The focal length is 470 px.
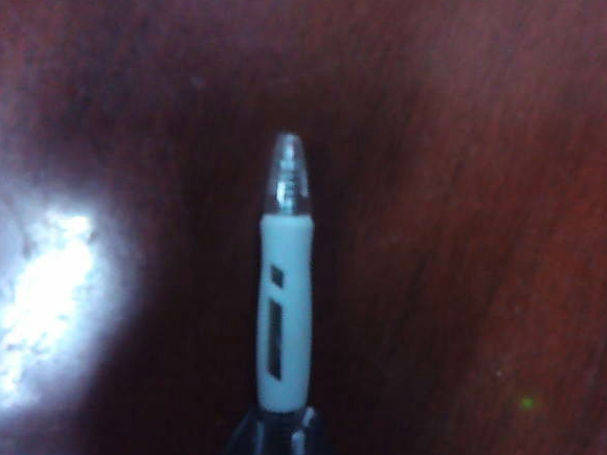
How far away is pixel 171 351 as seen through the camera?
0.314 ft

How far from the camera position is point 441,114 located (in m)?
0.10

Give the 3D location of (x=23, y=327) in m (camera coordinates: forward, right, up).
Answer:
(0.089, -0.051, -0.018)

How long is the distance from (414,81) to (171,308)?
70 mm

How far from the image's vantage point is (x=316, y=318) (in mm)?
102

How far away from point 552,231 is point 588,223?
11 mm

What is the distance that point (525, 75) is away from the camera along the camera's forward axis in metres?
0.11

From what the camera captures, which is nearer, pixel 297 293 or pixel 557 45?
pixel 297 293

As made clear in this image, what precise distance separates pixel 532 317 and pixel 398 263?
0.129 feet

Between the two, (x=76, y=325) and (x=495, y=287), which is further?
(x=495, y=287)

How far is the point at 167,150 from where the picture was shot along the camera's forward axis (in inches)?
3.63

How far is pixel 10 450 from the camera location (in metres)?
0.09

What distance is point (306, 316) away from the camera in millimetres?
91

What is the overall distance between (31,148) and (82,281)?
2.5cm

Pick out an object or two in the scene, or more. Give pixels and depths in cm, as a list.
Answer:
- pen (286, 299): 8.9 cm

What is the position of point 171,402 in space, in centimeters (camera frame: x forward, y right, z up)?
(9.7, -2.7, -3.5)

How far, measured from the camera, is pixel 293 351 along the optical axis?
9.0 cm
